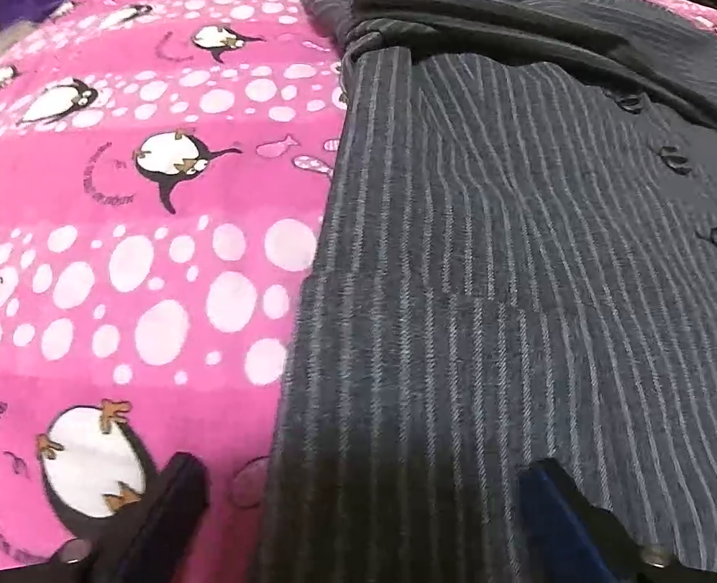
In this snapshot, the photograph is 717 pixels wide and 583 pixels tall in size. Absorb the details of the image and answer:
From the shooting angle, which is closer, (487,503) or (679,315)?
(487,503)

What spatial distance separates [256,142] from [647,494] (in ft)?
0.60

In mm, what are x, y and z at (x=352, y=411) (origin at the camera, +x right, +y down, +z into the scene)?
(-1, 26, 96)

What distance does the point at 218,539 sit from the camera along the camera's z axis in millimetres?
86

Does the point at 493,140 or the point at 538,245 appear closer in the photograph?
the point at 538,245

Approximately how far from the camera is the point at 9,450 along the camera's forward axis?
89 mm

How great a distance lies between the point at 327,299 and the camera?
11.3 cm

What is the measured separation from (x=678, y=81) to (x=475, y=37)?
157mm

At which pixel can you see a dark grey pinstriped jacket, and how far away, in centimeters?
(551, 311), 11.7 centimeters

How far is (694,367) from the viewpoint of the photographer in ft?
0.35

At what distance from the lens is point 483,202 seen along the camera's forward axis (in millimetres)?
141

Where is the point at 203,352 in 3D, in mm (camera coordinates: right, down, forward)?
(-42, 16, 114)

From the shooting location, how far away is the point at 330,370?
0.10 meters

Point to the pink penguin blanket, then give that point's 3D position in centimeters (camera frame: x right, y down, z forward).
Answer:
(83, 239), at (-9.8, -2.2, 13.6)

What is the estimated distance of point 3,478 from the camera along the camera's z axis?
0.08 metres

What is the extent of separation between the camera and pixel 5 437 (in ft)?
0.30

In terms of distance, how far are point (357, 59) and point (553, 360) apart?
0.17 metres

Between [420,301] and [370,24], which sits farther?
[370,24]

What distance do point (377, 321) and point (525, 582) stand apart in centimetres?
7.2
